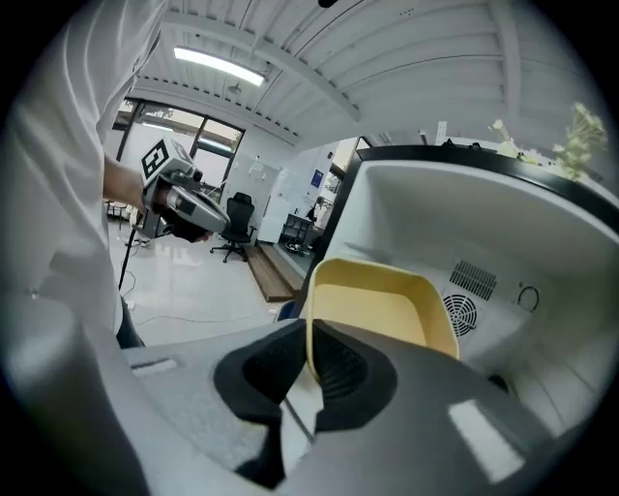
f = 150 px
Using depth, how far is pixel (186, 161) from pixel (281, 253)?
2.85 meters.
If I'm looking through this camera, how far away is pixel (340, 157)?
4.23 meters.
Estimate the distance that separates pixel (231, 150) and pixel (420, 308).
3.93 meters.
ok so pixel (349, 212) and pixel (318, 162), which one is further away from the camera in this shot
Pixel (318, 162).
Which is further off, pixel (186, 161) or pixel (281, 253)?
Pixel (281, 253).
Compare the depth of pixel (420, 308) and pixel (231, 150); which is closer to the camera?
Pixel (420, 308).
